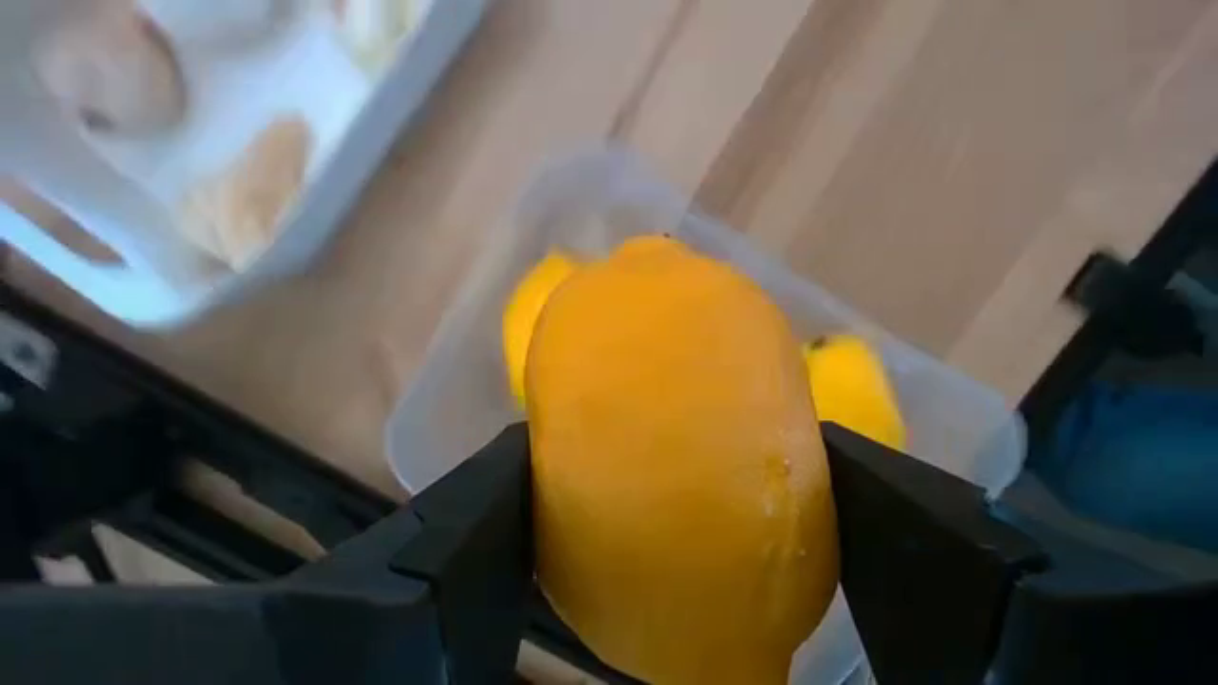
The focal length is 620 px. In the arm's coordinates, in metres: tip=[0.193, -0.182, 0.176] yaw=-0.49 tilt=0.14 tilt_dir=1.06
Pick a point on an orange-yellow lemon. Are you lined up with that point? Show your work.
Orange-yellow lemon: at (678, 457)
Going straight down, the gripper lands at: (671, 456)
Error right in the picture ≈ -0.001 m
Error up in the picture ≈ 0.008 m
Picture right, in the arm's axes = (cos(yaw), sin(yaw)) = (cos(-0.49), sin(-0.49)) = (0.882, -0.471)
Picture up, in the arm's axes = (-sin(yaw), cos(yaw)) = (0.471, 0.882)
Move = error right * picture right + error up * picture up = -0.001 * (0.882, -0.471) + 0.008 * (0.471, 0.882) = (0.003, 0.008) m
New position = tip + move = (0.193, -0.182) + (0.003, 0.008) = (0.196, -0.174) m
Length of the move = sqrt(0.003^2 + 0.008^2) = 0.009 m
Lined up (within 0.02 m)? 0.009 < 0.02, so yes
